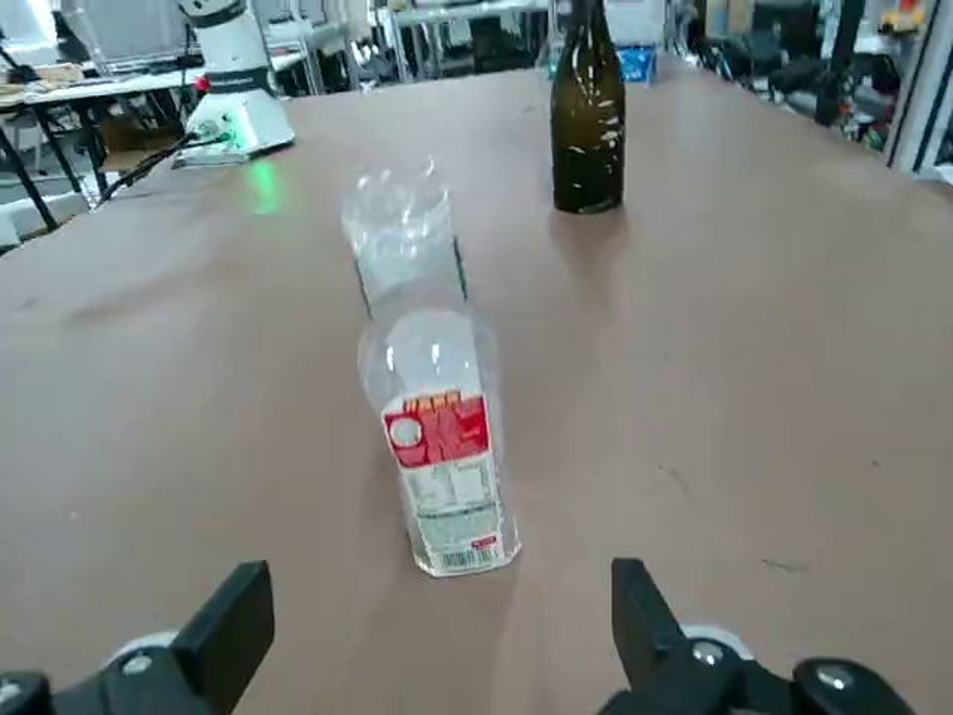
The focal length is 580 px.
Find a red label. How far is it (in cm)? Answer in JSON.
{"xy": [438, 428], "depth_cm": 23.4}
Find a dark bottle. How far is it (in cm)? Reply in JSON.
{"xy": [587, 118], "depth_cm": 62.9}
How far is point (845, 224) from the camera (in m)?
0.593
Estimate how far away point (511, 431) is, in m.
0.385
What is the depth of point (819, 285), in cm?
49.8
